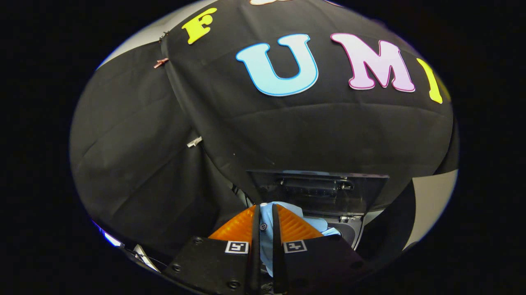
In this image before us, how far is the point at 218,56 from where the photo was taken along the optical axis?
474mm

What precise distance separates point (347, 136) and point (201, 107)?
831mm

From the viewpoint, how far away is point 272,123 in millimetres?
630

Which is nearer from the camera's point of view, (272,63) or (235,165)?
(272,63)

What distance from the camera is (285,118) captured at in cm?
59.0

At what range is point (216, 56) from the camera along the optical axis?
1.553ft

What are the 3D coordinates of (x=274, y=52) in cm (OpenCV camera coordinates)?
(3.5, -46.5, 40.0)

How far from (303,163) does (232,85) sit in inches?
23.70

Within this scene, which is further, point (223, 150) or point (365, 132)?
point (223, 150)

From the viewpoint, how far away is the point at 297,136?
0.625 meters

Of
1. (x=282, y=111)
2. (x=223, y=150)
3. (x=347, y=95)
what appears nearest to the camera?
(x=347, y=95)

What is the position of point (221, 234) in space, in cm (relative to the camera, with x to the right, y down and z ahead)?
(-3.7, 8.1, 8.2)

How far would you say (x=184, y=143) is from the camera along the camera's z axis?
77.7 centimetres

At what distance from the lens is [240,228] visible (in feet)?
0.305

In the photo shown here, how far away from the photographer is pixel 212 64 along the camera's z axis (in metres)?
0.517

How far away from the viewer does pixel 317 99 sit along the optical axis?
1.596 ft

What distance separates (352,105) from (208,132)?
801 mm

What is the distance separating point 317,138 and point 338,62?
1.369ft

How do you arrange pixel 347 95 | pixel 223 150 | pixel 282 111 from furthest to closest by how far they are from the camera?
pixel 223 150, pixel 282 111, pixel 347 95

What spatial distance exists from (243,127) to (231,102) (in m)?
0.172

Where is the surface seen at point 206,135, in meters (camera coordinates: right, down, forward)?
(-0.386, -0.102, 0.775)

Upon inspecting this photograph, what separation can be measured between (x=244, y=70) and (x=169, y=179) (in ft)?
2.725
